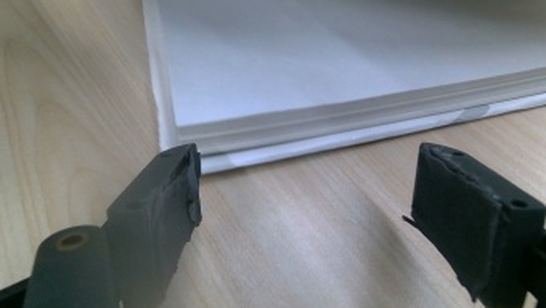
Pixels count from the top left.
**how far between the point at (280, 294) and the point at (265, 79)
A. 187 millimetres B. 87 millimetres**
B. 87 millimetres

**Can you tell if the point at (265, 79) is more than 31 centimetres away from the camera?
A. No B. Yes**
A. No

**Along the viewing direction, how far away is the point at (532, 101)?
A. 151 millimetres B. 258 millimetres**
A. 151 millimetres

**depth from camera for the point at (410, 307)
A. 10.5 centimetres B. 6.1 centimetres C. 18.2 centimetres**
A. 10.5 centimetres

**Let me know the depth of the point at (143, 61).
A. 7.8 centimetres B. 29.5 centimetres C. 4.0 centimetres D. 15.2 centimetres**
D. 15.2 centimetres

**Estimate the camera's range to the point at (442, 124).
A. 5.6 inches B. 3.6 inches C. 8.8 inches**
A. 5.6 inches

